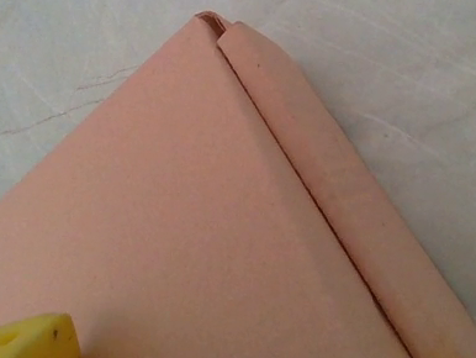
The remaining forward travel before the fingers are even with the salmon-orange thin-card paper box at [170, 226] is 0.4 inches.
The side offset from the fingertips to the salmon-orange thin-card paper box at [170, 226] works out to 0.8 inches to the left.
